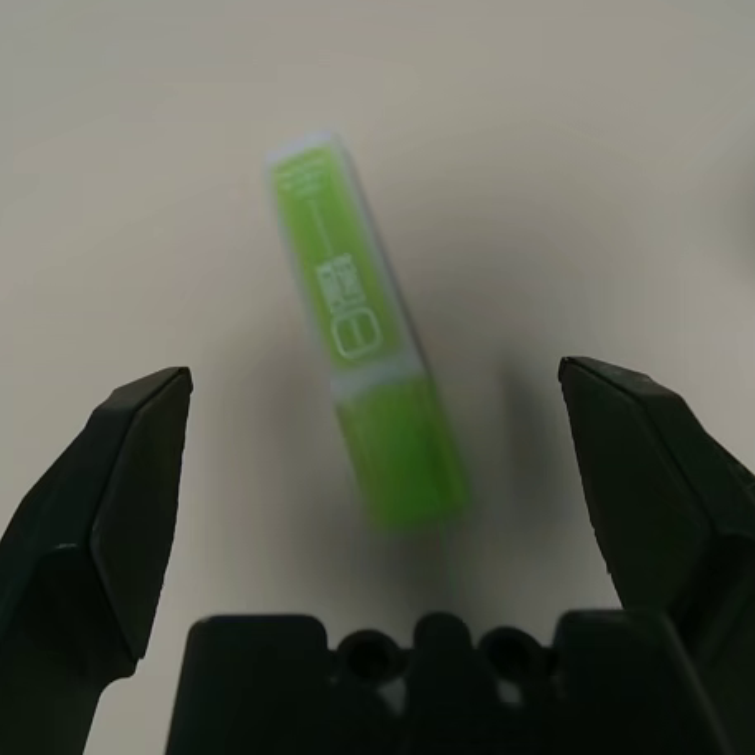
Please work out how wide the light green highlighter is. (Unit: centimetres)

2.4

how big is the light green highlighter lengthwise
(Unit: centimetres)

11.4

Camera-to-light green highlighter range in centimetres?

17.0

